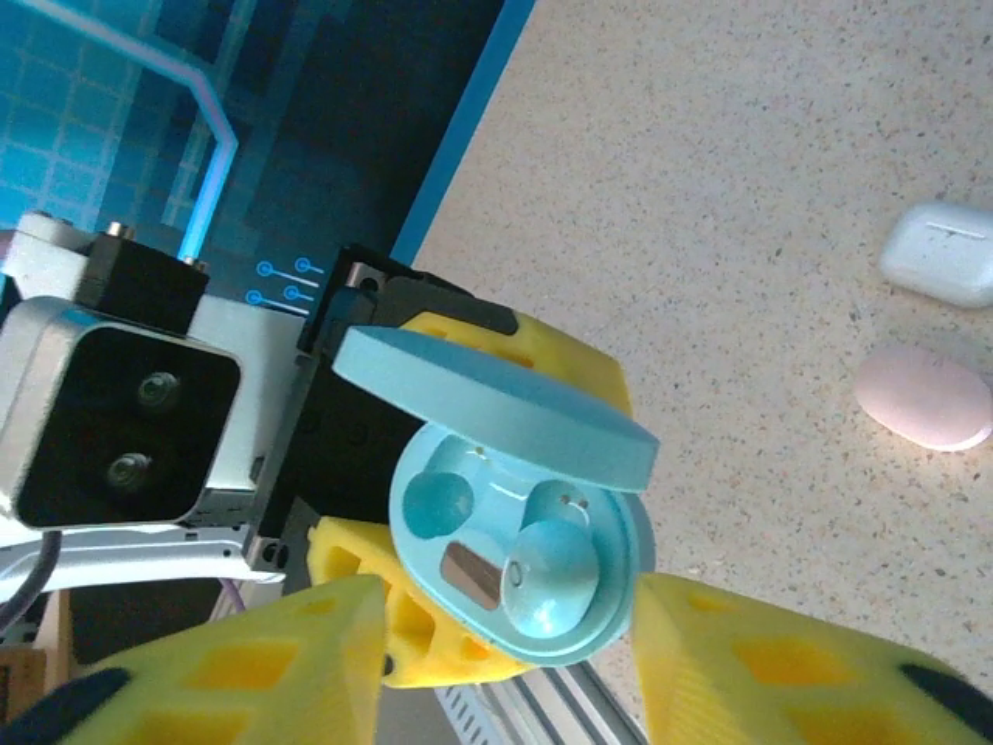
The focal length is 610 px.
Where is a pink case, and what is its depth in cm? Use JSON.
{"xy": [927, 396], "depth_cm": 28.2}
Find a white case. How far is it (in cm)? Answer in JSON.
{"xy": [942, 252], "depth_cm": 29.2}
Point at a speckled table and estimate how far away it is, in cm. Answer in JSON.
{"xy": [745, 187], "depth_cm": 40.3}
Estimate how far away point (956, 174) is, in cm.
31.3
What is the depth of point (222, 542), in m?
0.439
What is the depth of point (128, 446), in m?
0.124
